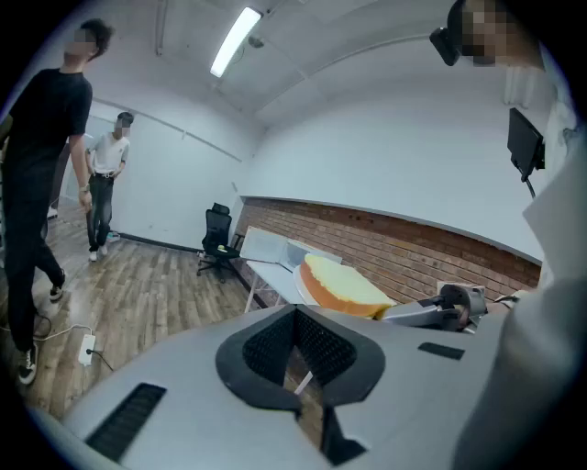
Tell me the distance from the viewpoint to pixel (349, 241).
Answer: 1.14 m
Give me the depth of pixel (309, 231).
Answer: 1.47 m
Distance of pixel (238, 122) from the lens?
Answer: 2.36 m
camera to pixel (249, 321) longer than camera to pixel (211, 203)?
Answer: No
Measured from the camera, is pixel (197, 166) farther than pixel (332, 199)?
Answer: Yes
